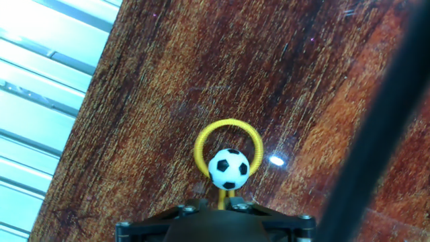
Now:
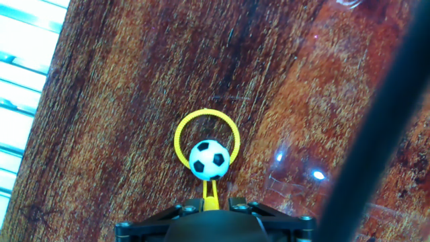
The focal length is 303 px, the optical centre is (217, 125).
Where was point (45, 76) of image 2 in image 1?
[90, 76]
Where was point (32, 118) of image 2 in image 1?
[74, 119]
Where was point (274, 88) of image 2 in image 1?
[322, 106]
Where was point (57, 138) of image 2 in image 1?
[99, 141]
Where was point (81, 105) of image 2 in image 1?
[128, 109]
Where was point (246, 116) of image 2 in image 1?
[292, 132]
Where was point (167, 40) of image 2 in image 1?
[221, 50]
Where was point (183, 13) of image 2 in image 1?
[240, 23]
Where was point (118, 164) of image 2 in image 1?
[161, 171]
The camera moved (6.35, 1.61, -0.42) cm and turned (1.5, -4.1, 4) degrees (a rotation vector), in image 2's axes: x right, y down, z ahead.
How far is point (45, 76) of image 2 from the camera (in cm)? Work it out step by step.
Same point in image 1: (90, 76)
Lens distortion: small
Corrected for the turn = (90, 76) rotated by (-1.5, 4.1, -4) degrees = (112, 93)
Parallax in x = 112 - 45 = 67 px
Pixels from centre = 112 - 217 = -105 px
Depth = (focal length * move right - pixels from centre * move ahead) / parallax = (303 * 6.35 - (-105) * (-0.42)) / 67 = (1924.05 - 44.1) / 67 = 1879.95 / 67 = 28.1 cm
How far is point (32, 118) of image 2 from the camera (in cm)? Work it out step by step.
Same point in image 1: (74, 119)
Lens distortion: small
Corrected for the turn = (74, 119) rotated by (-1.5, 4.1, -4) degrees = (100, 136)
Parallax in x = 100 - 32 = 68 px
Pixels from centre = 100 - 217 = -117 px
Depth = (focal length * move right - pixels from centre * move ahead) / parallax = (303 * 6.35 - (-117) * (-0.42)) / 68 = (1924.05 - 49.14) / 68 = 1874.91 / 68 = 27.6 cm
